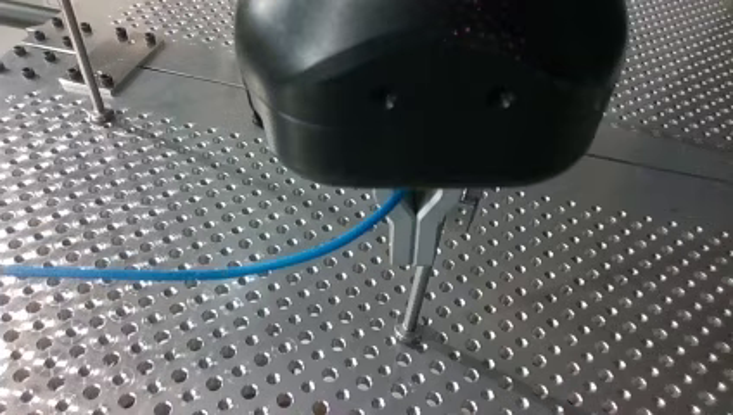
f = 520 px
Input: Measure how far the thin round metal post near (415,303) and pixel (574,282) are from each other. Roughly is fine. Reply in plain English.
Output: They're about 132 mm apart.
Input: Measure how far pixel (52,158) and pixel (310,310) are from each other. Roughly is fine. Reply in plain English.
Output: They're about 239 mm apart.
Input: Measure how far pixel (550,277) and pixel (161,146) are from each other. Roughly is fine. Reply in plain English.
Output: They're about 317 mm apart.
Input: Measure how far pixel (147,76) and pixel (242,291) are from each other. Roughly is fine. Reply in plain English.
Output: They're about 266 mm apart.
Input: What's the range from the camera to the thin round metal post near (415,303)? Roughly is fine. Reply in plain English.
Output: Close to 299 mm.
